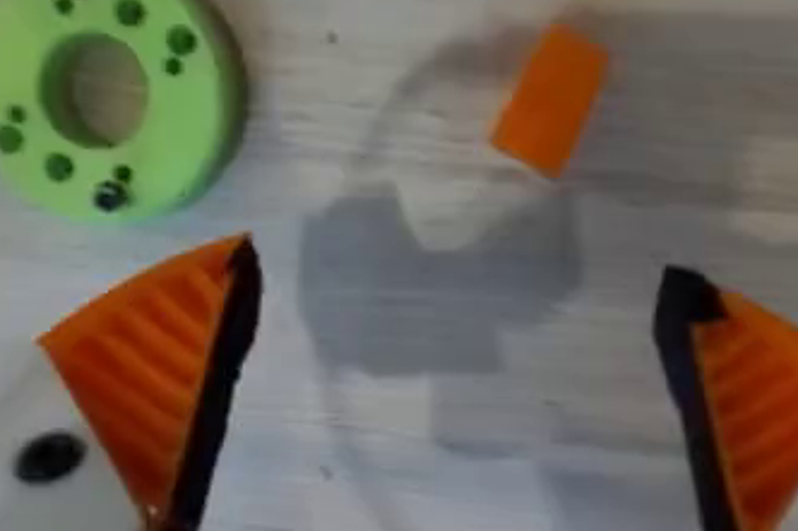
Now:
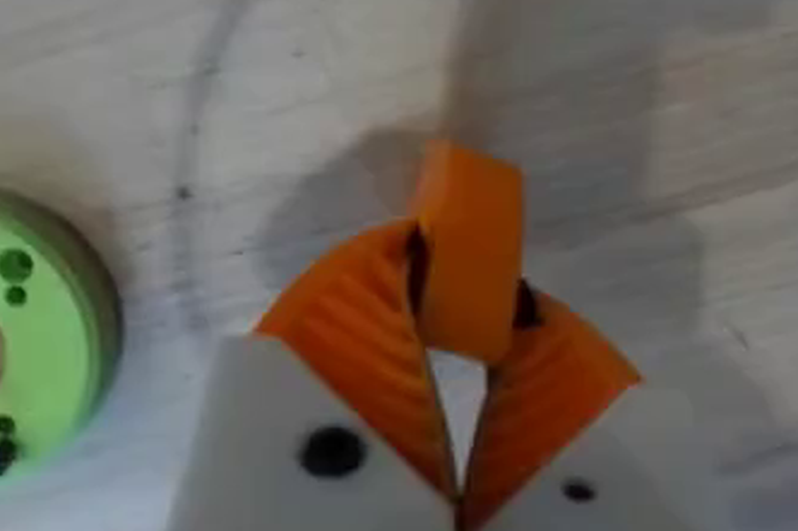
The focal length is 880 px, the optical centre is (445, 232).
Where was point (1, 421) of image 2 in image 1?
[121, 170]
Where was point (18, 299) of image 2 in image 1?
[173, 70]
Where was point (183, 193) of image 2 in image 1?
[332, 38]
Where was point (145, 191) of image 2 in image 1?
[300, 25]
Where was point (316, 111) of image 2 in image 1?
[466, 11]
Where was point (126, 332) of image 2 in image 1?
[243, 141]
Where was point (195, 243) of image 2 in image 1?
[325, 85]
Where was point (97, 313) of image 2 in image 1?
[227, 107]
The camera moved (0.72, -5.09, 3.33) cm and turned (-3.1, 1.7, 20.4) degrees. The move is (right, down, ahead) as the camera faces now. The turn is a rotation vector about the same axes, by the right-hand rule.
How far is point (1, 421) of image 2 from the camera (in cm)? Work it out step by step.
Match in image 1: (121, 170)
Lens distortion: small
With the camera's turn undone = (121, 170) rotated by (3.1, -1.7, -20.4) degrees = (81, 245)
Disparity in y = 245 - 421 = -176 px
Pixels from centre = 245 - 232 = 13 px
Depth = (focal length · move down - pixels from centre · move ahead) / disparity = (880 · (-5.09) - 13 · 3.33) / (-176) = (-4479.2 - 43.29) / (-176) = -4522.49 / (-176) = 25.7 cm
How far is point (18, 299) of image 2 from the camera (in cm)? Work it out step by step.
Match in image 1: (173, 70)
Lens distortion: small
With the camera's turn undone = (173, 70) rotated by (3.1, -1.7, -20.4) degrees = (93, 132)
Disparity in y = 132 - 299 = -167 px
Pixels from centre = 132 - 232 = -100 px
Depth = (focal length · move down - pixels from centre · move ahead) / disparity = (880 · (-5.09) - (-100) · 3.33) / (-167) = (-4479.2 - (-333)) / (-167) = -4146.2 / (-167) = 24.8 cm
